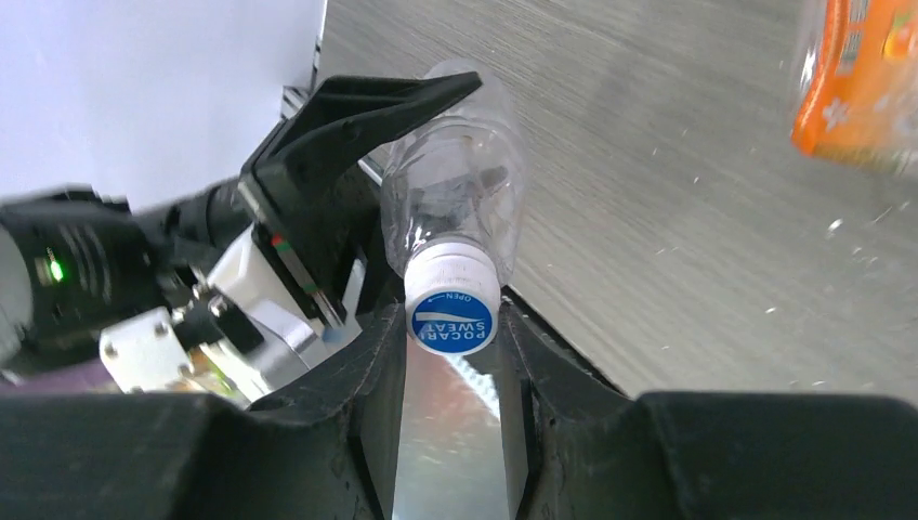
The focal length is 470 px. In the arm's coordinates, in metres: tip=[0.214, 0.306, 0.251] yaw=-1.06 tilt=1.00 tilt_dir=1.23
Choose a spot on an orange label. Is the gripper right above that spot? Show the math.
Orange label: at (855, 125)
Spot straight below the gripper: (451, 314)
Error right in the image ≈ 0.073 m
Error up in the image ≈ 0.065 m
Image right, in the arm's axes = (cos(yaw), sin(yaw)) = (cos(-1.06), sin(-1.06)) = (0.489, -0.872)
Image up, in the arm's axes = (-sin(yaw), cos(yaw)) = (0.872, 0.489)
Move = error right · image right + error up · image up = 0.073 · (0.489, -0.872) + 0.065 · (0.872, 0.489) = (0.092, -0.032) m
Target = tip + move = (0.214, 0.306) + (0.092, -0.032) = (0.306, 0.274) m
Distance to move = √(0.092² + (-0.032)²) = 0.097 m
Lined up (within 0.02 m)? 0.097 ≥ 0.02, so no
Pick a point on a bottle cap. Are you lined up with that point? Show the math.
Bottle cap: at (450, 273)
Spot straight below the gripper: (451, 314)
Error right in the image ≈ 0.004 m
Error up in the image ≈ 0.015 m
Image right, in the arm's axes = (cos(yaw), sin(yaw)) = (cos(-1.06), sin(-1.06)) = (0.489, -0.872)
Image up, in the arm's axes = (-sin(yaw), cos(yaw)) = (0.872, 0.489)
Move = error right · image right + error up · image up = 0.004 · (0.489, -0.872) + 0.015 · (0.872, 0.489) = (0.015, 0.004) m
Target = tip + move = (0.214, 0.306) + (0.015, 0.004) = (0.229, 0.310) m
Distance to move = √(0.015² + 0.004²) = 0.016 m
Lined up (within 0.02 m)? 0.016 < 0.02, so yes
